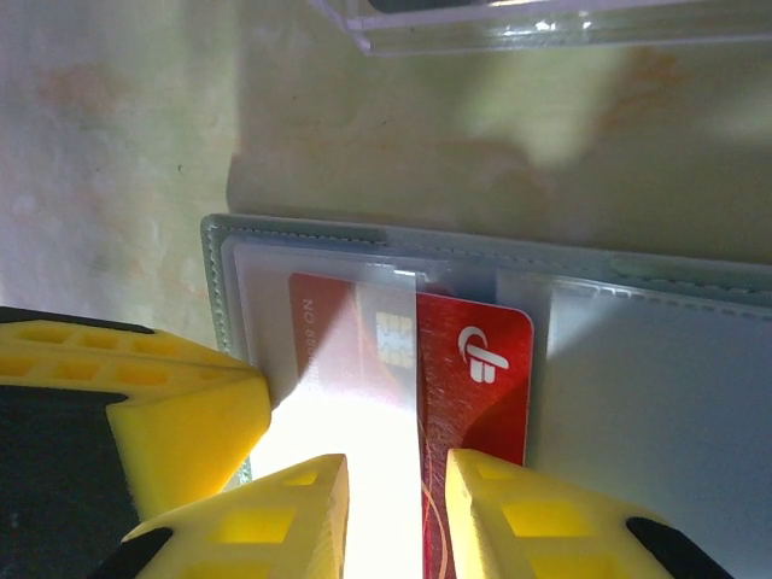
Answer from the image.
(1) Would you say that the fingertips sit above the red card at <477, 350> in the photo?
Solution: no
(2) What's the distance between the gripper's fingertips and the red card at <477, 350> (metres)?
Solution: ~0.031 m
